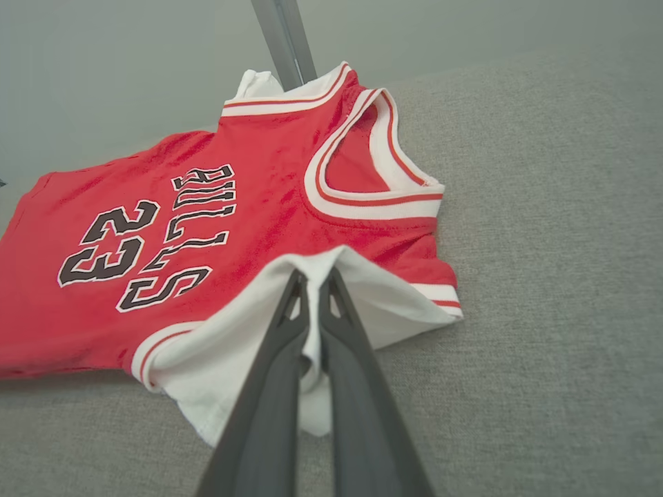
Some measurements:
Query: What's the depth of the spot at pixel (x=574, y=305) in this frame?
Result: 163 millimeters.
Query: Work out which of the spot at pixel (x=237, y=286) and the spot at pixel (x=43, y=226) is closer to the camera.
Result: The spot at pixel (x=237, y=286).
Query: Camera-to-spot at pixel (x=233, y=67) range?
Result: 648 millimeters.
